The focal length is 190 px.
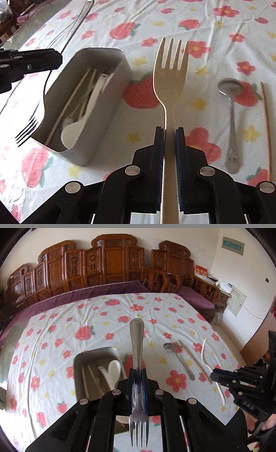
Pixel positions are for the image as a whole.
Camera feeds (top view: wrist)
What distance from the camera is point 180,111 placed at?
0.292m

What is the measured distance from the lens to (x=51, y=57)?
0.167 metres

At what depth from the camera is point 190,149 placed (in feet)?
0.333

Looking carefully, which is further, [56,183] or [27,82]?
[27,82]

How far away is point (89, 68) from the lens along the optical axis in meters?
0.404

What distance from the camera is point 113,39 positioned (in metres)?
0.457

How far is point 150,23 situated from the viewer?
0.456 meters

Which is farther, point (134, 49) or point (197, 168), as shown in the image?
point (134, 49)

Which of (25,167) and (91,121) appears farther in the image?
(25,167)

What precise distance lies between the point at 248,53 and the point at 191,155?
317mm

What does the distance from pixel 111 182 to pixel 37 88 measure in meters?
0.439

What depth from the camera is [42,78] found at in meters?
0.454

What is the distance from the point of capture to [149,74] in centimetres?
35.3

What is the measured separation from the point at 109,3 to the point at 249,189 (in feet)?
2.309

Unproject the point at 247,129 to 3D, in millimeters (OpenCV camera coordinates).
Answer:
(154, 30, 241)

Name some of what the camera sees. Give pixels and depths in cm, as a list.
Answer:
- cream fork (171, 75): 16.2 cm
- tin (105, 106): 29.7 cm

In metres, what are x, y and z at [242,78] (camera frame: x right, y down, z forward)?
(0.179, -0.055, 0.289)

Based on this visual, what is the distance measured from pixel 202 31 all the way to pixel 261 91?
20.5 cm
